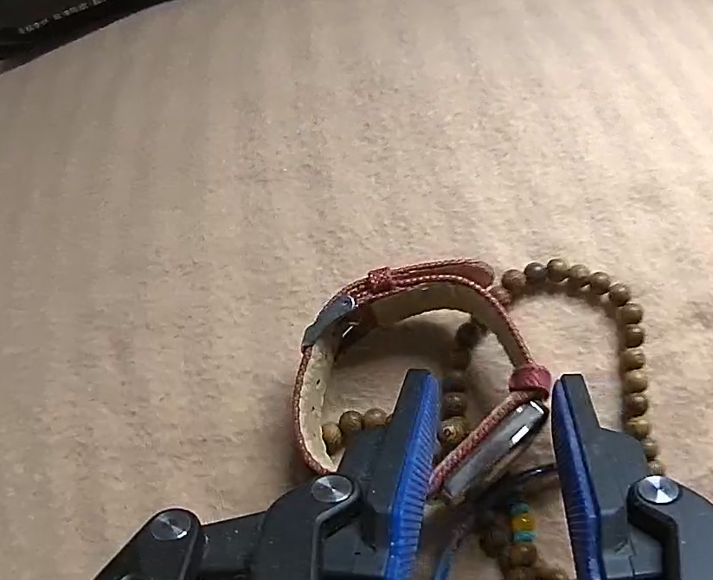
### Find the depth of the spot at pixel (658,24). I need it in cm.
19.0 centimeters.

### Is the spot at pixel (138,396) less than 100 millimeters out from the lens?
No.

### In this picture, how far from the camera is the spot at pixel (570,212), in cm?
15.3 centimeters.

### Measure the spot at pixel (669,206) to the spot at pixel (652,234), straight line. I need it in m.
0.014 meters.

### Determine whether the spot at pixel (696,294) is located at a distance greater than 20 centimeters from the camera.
No.

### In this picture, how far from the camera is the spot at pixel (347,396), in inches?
5.5 inches.

